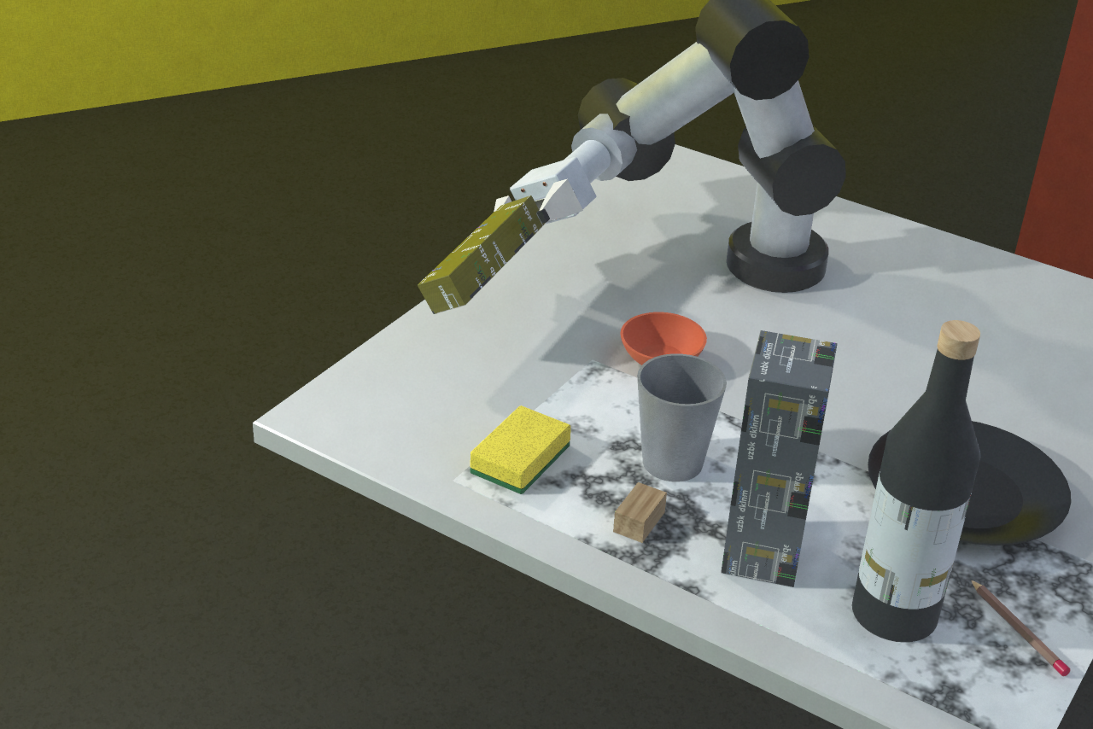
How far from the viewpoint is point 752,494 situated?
1.332 metres

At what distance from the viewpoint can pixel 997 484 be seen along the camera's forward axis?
1.506m

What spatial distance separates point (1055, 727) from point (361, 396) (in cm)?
74.6

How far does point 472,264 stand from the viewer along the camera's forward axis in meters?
1.592

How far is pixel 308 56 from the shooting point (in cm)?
426.2

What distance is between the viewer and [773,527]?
4.417ft

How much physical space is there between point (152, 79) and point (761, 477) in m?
3.169

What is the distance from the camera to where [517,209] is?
167.2 cm

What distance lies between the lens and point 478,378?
64.04 inches

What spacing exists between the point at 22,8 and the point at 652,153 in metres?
2.576

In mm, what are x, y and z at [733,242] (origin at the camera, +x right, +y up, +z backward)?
(221, 145, -1813)

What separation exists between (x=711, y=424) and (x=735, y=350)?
242 millimetres

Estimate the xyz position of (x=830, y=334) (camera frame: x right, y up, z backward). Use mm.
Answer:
(320, 34, -1723)

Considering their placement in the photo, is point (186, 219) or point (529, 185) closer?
point (529, 185)

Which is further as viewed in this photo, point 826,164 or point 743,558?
point 826,164

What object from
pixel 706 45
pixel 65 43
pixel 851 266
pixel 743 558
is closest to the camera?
pixel 743 558

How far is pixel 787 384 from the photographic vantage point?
4.133 feet

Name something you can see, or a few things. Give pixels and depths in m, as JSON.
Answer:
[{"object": "bowl", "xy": [662, 335], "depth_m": 1.689}, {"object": "pencil", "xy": [1022, 629], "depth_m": 1.336}]
